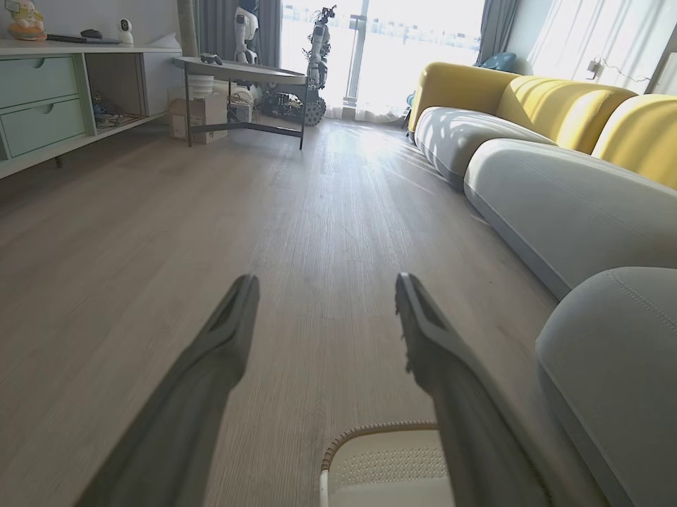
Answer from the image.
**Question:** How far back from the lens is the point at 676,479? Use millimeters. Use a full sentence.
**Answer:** The point at 676,479 appears at a camera distance of 421 mm.

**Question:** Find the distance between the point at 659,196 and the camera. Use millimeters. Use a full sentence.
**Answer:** The distance from the camera to the point at 659,196 is 984 mm.

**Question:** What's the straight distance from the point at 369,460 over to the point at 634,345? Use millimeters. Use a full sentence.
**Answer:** The point at 634,345 lies at a distance from the point at 369,460 of about 432 mm.

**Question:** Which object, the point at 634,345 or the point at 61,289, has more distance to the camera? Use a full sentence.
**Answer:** Of the point at 634,345 and the point at 61,289, the more remote from the camera is the point at 61,289.

